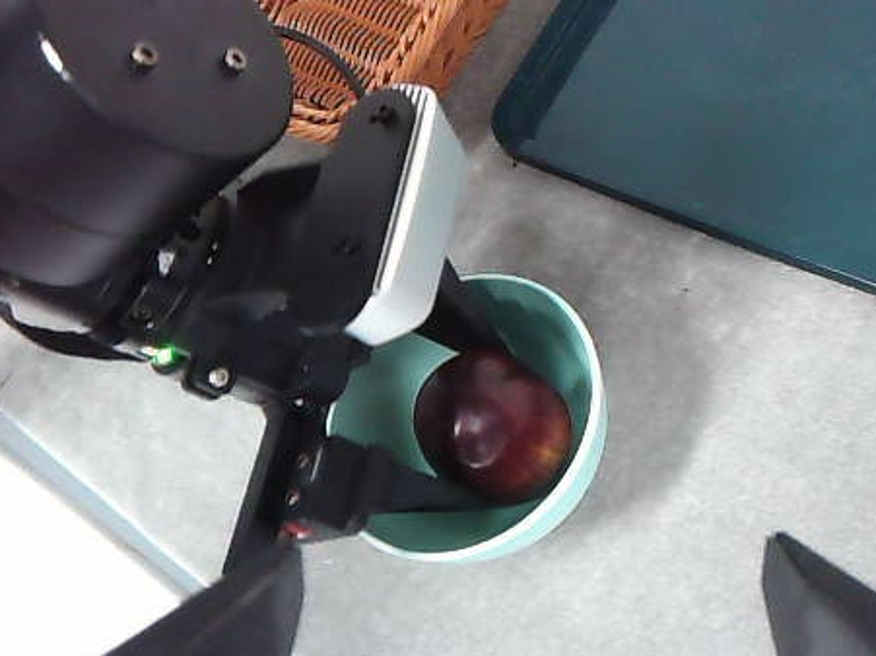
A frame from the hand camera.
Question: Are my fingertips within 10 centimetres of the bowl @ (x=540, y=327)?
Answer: no

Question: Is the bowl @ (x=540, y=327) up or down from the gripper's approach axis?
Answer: down

